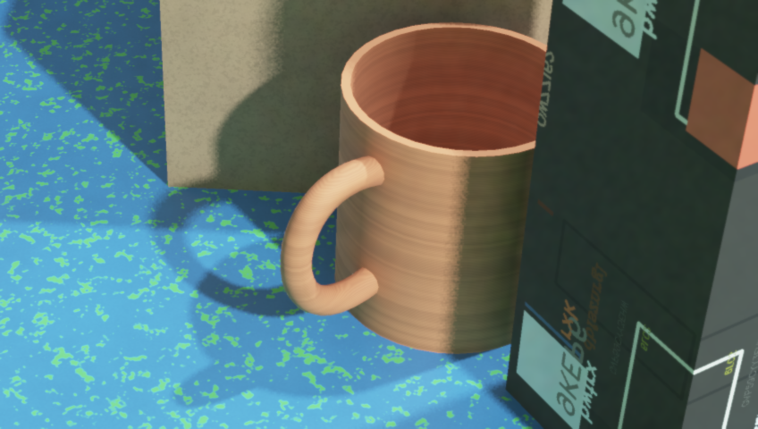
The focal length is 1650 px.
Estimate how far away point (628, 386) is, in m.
0.475
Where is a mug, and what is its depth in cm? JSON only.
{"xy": [423, 200], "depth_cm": 51.5}
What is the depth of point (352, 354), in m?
0.549
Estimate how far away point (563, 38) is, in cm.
45.0
